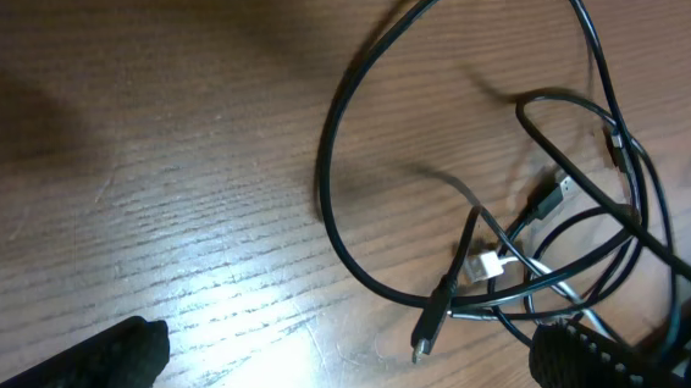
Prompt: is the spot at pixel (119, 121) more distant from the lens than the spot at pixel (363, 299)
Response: no

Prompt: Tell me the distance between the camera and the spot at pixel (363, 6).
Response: About 16.4 centimetres from the camera.

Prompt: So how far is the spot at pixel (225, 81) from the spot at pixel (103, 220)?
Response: approx 6.4 centimetres

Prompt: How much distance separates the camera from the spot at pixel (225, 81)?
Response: Its depth is about 14.5 centimetres.

